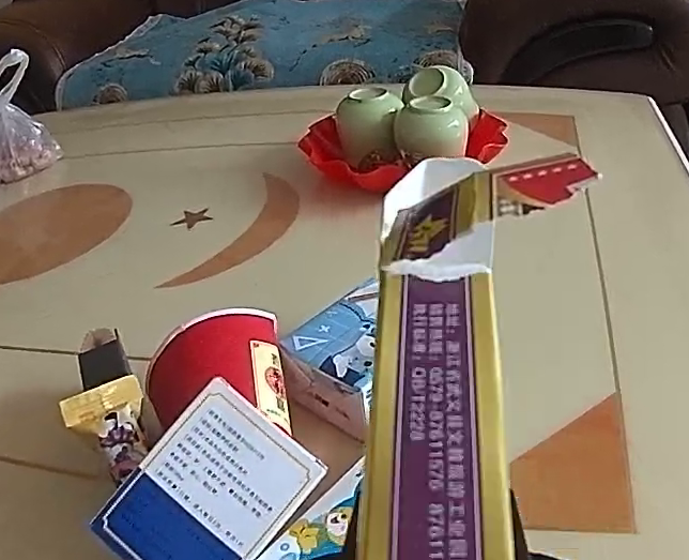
Q: What's the camera's distance to pixel column 452, row 80 in inches?
A: About 23.7 inches.
Q: What depth would a depth sensor at the camera report for pixel column 399, row 49 in inches?
A: About 47.5 inches.
Q: Tell me the distance between the camera and pixel column 211, row 123. In inches, please.
A: About 31.7 inches.
